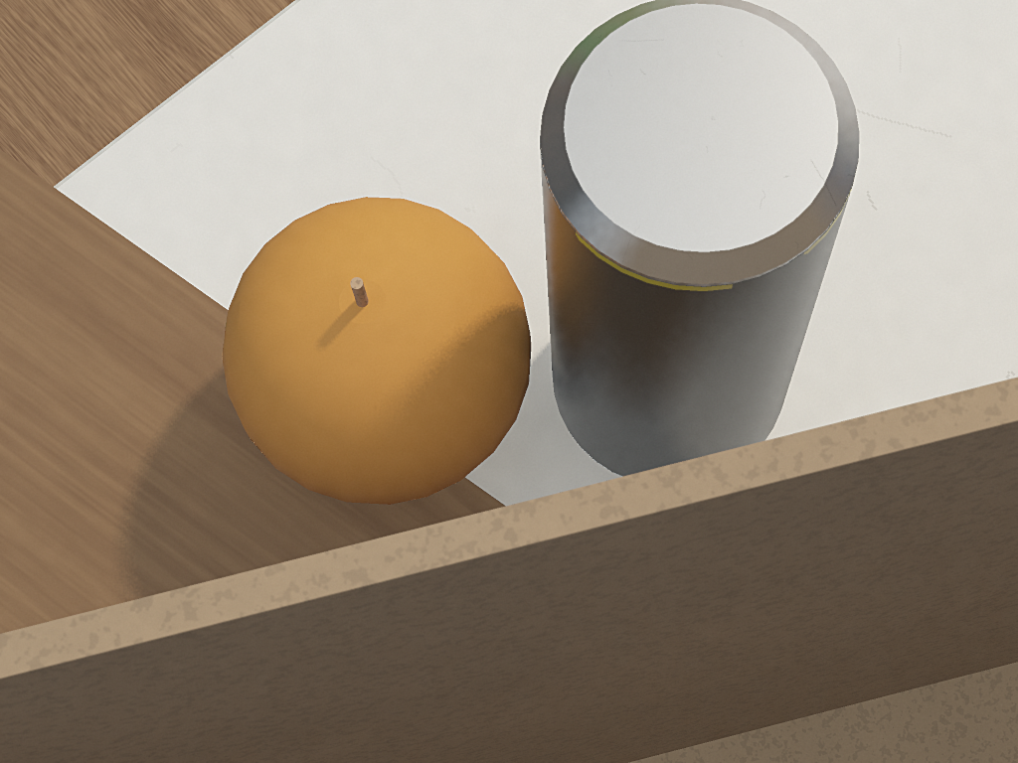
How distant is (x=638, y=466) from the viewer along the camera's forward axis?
0.422 meters

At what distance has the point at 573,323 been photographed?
1.195 ft

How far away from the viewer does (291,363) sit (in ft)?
1.281

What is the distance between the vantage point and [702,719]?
380 mm

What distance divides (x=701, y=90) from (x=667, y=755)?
160 mm

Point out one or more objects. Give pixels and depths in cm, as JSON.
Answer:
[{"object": "can", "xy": [688, 225], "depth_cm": 31.4}]

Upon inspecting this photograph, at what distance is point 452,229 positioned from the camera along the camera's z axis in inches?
15.94

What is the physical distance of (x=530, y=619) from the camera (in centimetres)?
24.7

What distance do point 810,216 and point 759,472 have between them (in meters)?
0.112

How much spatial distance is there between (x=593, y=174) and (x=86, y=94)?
2.905 feet

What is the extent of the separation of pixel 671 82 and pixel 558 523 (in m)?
0.131

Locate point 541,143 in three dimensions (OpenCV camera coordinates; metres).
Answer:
(0.005, -0.040, 0.323)

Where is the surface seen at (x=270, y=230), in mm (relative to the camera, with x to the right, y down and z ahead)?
(-57, -36, 462)

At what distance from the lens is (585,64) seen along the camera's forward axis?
1.061 feet

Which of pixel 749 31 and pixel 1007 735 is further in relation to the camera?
pixel 1007 735

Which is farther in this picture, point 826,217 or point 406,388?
point 406,388

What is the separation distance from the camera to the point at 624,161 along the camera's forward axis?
1.042 feet

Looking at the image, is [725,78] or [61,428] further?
[61,428]
